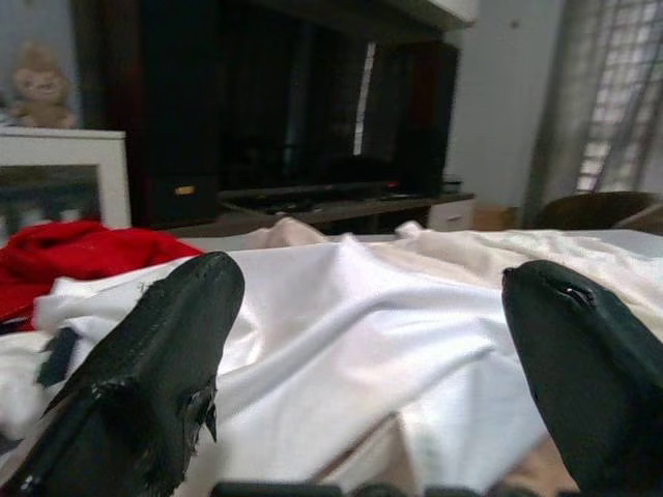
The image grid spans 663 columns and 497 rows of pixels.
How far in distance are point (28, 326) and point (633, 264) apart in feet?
2.82

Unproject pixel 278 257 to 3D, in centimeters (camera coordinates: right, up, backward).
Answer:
(-3.6, -0.6, -24.8)

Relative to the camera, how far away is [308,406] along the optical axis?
0.18 metres

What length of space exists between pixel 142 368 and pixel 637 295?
515 millimetres

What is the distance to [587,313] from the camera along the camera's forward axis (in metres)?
0.07

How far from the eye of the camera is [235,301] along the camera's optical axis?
0.10 m

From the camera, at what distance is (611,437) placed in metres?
0.07

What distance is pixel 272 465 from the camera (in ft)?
0.55

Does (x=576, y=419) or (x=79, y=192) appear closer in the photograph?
(x=576, y=419)

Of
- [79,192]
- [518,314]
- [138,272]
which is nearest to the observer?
[518,314]

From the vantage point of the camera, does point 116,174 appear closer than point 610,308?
No

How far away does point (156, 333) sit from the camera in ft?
0.22

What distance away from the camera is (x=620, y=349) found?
0.211 feet

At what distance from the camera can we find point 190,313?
0.245ft

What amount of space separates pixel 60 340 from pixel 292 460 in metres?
0.15

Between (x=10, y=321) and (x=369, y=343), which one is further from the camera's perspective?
(x=10, y=321)

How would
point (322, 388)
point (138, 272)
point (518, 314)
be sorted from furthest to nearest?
point (138, 272), point (322, 388), point (518, 314)

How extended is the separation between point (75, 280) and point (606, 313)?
0.42 meters

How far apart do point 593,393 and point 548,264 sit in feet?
0.09

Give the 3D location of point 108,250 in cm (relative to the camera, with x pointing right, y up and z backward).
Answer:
(-22.7, -0.2, -40.9)

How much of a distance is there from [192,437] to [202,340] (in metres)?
0.02

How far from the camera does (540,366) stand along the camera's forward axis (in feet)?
0.28

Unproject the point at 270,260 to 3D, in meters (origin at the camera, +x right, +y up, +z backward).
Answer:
(-0.040, -0.008, -0.248)
